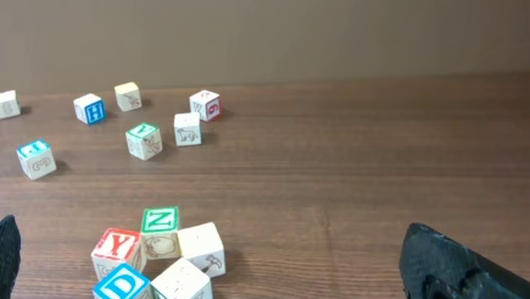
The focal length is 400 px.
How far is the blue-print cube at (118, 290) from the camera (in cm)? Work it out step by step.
Actual span ~ 4.0 cm
Edge pixels: (94, 290), (151, 290)
Span in the image = 151 - 94 = 57 px
Depth = focal length * actual span / span in the image = 400 * 4.0 / 57 = 28.1 cm
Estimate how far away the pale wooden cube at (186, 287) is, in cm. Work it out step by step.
Actual span ~ 3.7 cm
Edge pixels: (155, 293), (209, 284)
Span in the image = sqrt((209 - 155)**2 + (293 - 284)**2) = 55 px
Depth = focal length * actual span / span in the image = 400 * 3.7 / 55 = 26.9 cm
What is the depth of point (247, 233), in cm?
34.8
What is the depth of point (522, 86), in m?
0.56
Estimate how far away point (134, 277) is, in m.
0.28
